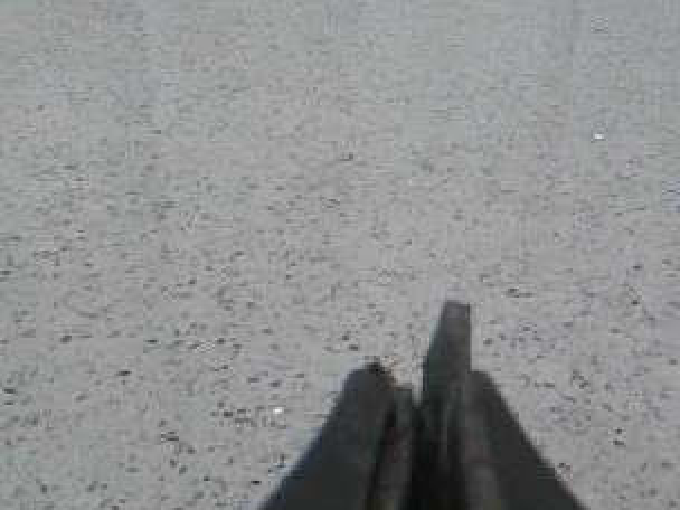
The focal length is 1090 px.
Operator: Estimate how far from the lens the point at (x=242, y=83) is.
Robot: About 43.2 cm
Operator: Estimate how far from the lens the point at (x=529, y=305) is.
Robot: About 28.5 cm
Operator: Estimate how far from the lens the point at (x=101, y=52) is.
Robot: About 46.2 cm
Operator: Estimate how far from the lens the point at (x=92, y=285) is.
Robot: About 29.6 cm
Operator: Estimate how far from the lens the point at (x=674, y=247) is.
Robot: About 31.2 cm
Operator: Estimate how far from the lens the point at (x=99, y=307) is.
Robot: About 28.6 cm
